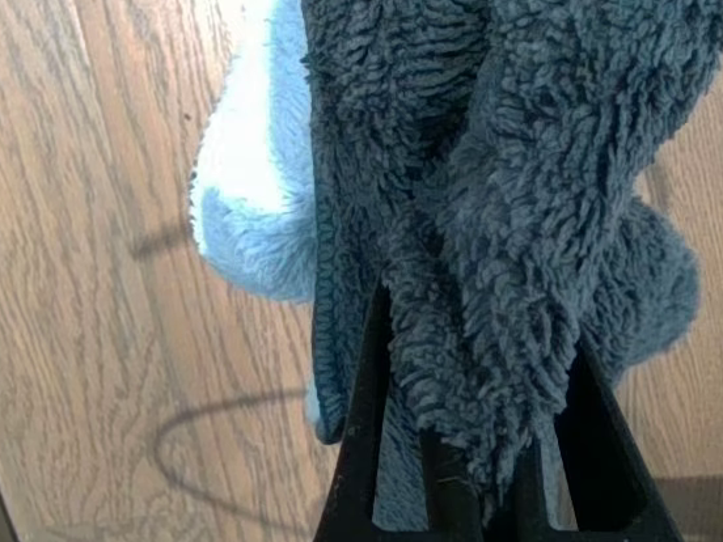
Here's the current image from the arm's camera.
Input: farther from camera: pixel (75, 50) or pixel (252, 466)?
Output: pixel (252, 466)
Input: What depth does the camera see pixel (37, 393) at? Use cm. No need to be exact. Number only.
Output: 48
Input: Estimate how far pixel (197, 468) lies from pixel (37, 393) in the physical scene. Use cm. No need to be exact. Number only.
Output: 10
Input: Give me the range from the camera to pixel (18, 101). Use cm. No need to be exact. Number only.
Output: 42
